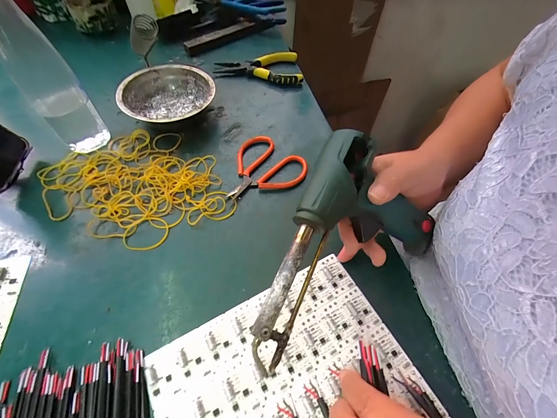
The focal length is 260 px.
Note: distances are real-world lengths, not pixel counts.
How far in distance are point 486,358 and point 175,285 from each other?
10.07 inches

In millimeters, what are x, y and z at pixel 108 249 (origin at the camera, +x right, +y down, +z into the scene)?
(-178, 43, 267)

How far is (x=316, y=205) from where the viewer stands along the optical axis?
0.618 ft

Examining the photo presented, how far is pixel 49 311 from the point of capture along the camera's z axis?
232 mm

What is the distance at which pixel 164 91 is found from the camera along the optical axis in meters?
0.387

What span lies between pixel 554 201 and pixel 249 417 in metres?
0.258

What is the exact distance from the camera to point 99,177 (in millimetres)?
307

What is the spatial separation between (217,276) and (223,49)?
1.341 feet

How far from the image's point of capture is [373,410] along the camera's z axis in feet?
0.532

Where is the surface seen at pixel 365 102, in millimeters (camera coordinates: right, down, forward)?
(294, -359, 860)

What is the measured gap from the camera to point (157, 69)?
375 millimetres

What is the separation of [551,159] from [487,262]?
0.250ft

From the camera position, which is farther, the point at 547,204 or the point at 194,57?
the point at 194,57

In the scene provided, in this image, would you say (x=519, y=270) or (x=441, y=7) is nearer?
(x=519, y=270)

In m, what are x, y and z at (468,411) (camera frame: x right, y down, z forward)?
(0.156, 0.166, 0.209)

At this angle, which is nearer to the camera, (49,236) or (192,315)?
(192,315)

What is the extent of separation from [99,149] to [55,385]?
263 millimetres

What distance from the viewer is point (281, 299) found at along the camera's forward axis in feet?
0.566

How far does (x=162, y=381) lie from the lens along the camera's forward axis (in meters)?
0.209

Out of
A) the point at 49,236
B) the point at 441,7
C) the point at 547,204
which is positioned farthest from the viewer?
the point at 441,7

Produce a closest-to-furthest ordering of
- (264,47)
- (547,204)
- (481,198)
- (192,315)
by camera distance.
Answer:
1. (547,204)
2. (481,198)
3. (192,315)
4. (264,47)

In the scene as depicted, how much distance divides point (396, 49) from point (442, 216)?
686 mm

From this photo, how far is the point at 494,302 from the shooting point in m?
0.168
